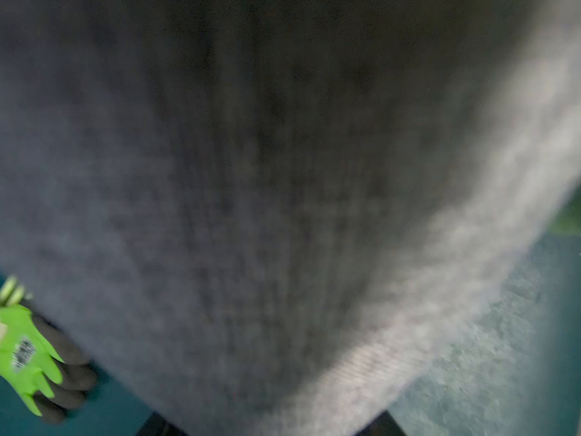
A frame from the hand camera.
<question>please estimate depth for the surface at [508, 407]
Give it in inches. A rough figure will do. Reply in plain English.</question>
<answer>Approximately 8 inches.</answer>
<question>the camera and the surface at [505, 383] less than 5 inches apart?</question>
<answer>no</answer>
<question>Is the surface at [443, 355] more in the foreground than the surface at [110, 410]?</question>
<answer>yes</answer>
